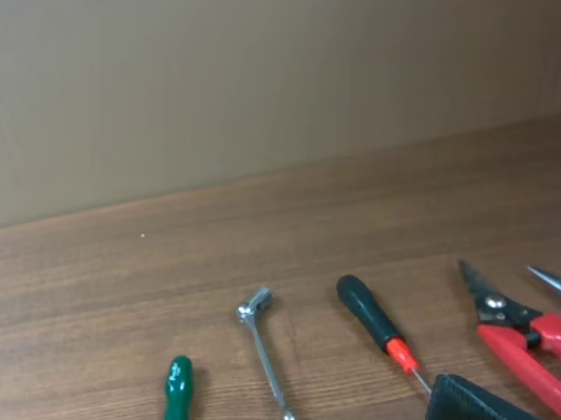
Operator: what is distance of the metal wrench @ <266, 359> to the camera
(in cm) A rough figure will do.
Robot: Looks like 32 cm.
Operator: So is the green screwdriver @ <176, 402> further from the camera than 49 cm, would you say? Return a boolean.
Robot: false
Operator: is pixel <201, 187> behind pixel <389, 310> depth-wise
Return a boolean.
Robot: true
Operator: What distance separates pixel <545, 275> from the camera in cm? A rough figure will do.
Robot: Around 38 cm.
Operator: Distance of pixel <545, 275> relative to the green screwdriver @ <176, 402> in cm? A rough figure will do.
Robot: Around 29 cm.
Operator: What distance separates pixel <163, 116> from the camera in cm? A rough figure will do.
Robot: 57 cm.
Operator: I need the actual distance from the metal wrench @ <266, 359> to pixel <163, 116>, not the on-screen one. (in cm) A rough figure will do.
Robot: ~36 cm
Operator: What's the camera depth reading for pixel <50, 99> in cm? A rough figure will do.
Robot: 53 cm or so.
